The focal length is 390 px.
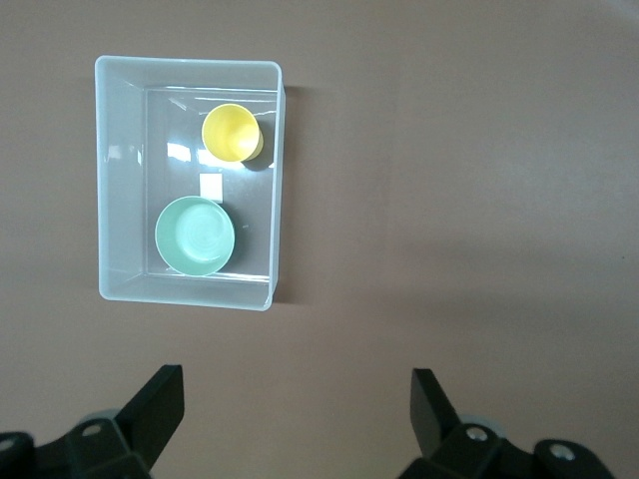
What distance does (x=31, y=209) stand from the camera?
620 millimetres

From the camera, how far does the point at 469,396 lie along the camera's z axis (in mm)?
621

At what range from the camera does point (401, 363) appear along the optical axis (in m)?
0.620

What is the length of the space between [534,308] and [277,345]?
16.16 inches

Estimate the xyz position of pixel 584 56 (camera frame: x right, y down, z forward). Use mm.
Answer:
(376, -270, 551)

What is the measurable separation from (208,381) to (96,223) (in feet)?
1.039

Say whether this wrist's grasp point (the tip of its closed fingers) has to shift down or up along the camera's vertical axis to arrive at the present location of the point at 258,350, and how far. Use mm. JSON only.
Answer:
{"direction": "down", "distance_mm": 113}

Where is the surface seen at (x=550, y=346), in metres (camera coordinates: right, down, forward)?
(0.359, 0.162, 0.604)

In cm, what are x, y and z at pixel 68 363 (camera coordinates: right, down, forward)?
(-43.1, 20.4, 65.1)

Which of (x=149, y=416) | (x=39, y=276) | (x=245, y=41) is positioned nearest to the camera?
(x=149, y=416)

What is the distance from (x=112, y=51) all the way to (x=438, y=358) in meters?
0.697

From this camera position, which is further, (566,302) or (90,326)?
(90,326)

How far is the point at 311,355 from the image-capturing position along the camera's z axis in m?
0.627

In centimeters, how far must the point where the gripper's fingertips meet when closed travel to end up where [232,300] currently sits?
39.0

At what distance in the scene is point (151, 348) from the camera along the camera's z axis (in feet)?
2.101

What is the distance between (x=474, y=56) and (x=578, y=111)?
0.565 feet

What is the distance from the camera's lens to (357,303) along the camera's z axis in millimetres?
613

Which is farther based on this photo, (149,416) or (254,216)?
(254,216)

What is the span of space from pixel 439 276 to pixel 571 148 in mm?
270

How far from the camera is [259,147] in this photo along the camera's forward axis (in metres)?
0.564

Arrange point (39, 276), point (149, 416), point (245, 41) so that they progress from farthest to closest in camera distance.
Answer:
1. point (39, 276)
2. point (245, 41)
3. point (149, 416)

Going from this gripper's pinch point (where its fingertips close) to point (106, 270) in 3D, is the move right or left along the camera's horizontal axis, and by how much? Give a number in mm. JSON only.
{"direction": "left", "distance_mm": 292}

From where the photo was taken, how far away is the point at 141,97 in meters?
0.589

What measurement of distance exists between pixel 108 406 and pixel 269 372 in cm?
28.7

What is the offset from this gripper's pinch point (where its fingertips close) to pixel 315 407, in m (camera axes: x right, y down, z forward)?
(-0.002, 0.209, 0.473)

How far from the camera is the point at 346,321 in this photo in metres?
0.617

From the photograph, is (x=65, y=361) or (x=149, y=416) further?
(x=65, y=361)
